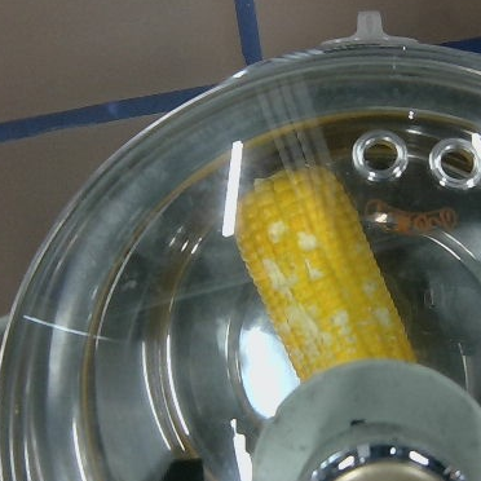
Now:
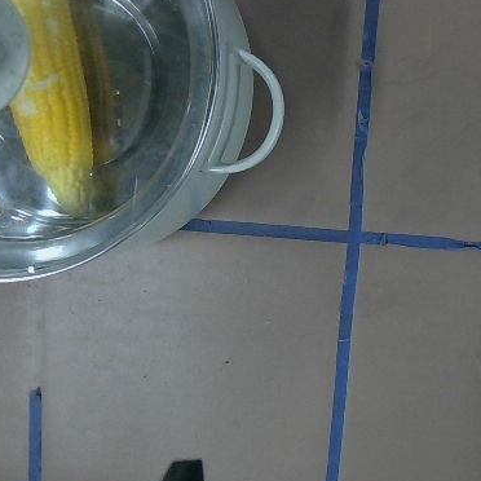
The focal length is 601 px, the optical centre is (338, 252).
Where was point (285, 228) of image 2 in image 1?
out of view
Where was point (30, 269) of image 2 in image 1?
out of view
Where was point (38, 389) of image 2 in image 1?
out of view
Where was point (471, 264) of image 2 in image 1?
out of view
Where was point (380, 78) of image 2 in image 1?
out of view
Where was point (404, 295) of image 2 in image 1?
out of view
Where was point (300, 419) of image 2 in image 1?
out of view
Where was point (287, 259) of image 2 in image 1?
out of view
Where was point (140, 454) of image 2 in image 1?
out of view
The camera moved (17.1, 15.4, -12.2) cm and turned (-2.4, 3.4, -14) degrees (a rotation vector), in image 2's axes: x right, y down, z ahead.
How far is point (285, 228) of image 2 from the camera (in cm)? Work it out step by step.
Match in image 1: out of view, so can't triangulate
Depth ~ 46.7 cm
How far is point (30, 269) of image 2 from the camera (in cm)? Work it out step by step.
Match in image 1: out of view, so can't triangulate
Depth ~ 33.6 cm
